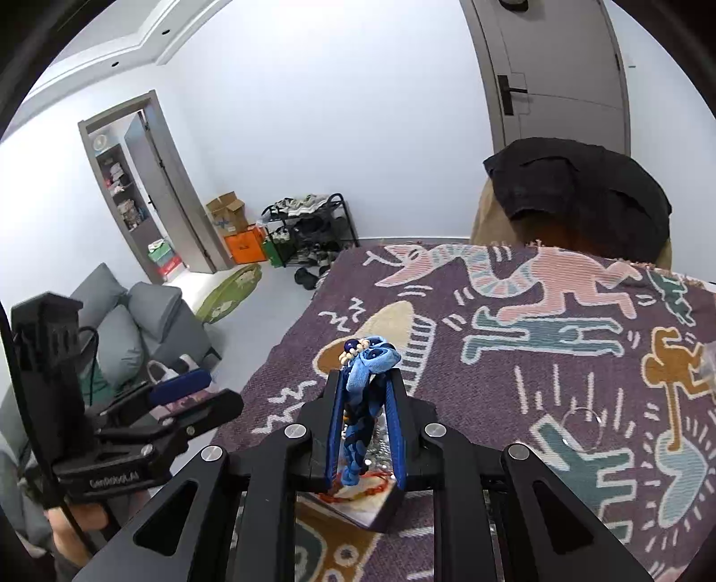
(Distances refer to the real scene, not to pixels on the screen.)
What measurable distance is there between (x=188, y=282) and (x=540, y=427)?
3.285 m

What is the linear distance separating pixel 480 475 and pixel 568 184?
61.0 centimetres

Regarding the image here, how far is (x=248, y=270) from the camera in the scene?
2.369m

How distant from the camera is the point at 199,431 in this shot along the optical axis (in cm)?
11.7

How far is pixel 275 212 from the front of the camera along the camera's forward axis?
1.799 meters

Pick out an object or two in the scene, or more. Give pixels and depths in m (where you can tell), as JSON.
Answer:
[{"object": "blue knotted bead ornament", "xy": [372, 363], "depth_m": 0.114}, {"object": "thin wire hoop", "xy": [582, 419]}, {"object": "box", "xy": [381, 508], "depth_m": 0.155}]

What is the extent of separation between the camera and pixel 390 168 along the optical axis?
60.36 inches

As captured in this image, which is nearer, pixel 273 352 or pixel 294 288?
pixel 273 352

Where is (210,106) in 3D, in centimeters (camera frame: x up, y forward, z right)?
(162.3, 152.1, -123.0)

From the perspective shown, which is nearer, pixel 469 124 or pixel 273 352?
pixel 273 352

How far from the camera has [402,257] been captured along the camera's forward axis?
46.4 centimetres

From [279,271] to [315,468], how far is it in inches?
87.10

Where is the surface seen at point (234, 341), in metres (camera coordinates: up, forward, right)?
(-0.215, 1.644, -0.828)

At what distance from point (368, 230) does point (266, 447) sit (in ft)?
6.402

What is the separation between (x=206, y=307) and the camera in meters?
2.094

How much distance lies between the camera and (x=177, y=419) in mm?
114

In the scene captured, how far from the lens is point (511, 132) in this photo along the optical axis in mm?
1092

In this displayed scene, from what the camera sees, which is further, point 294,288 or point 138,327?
point 294,288
